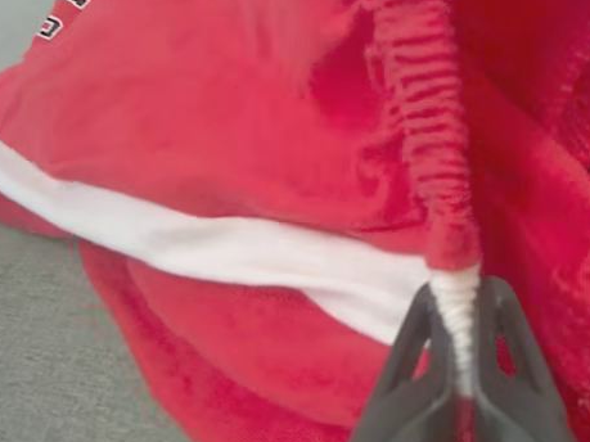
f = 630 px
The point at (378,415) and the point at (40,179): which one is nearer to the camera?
The point at (378,415)
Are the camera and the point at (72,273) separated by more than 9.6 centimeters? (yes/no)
Yes
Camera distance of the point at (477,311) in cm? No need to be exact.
9 centimeters
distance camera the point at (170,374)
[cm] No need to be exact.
17 centimeters
